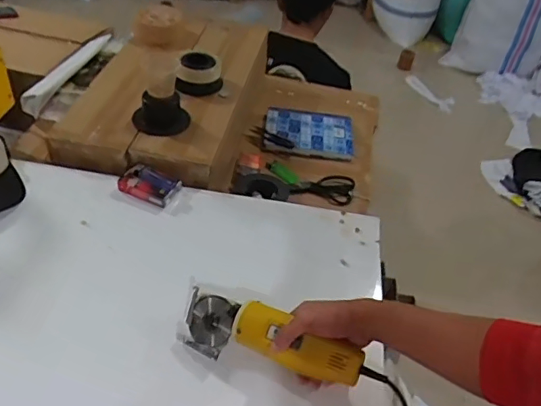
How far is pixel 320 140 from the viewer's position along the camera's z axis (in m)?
1.232

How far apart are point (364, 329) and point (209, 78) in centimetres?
66.7

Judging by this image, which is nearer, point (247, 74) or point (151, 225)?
point (151, 225)

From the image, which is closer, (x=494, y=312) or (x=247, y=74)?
(x=247, y=74)

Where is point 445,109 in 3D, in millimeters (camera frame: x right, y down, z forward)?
(785, -416, 2395)

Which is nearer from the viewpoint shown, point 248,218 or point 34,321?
point 34,321

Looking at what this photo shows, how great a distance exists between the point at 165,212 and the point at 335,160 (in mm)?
437

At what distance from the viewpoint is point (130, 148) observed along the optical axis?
96.8cm

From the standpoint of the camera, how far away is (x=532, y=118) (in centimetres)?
235.8

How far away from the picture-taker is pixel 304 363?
0.674 metres

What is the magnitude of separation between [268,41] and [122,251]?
2.960ft

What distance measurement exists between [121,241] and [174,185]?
131 millimetres

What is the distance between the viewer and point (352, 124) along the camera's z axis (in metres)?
1.288

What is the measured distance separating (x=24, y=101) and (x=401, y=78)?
69.67 inches

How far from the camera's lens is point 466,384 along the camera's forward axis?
22.21 inches

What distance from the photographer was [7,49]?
1.540 m

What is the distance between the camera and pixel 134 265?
33.70 inches

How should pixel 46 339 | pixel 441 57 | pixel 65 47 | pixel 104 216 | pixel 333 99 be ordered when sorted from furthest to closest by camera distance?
pixel 441 57, pixel 65 47, pixel 333 99, pixel 104 216, pixel 46 339

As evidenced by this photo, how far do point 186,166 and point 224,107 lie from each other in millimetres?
193

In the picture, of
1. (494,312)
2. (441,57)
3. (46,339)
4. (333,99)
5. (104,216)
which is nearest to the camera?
(46,339)

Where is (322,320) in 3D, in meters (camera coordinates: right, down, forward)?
(0.064, 0.145, 0.661)

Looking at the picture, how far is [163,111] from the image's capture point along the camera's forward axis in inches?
42.11

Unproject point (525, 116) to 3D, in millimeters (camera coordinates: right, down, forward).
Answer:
(1128, -382, 2368)
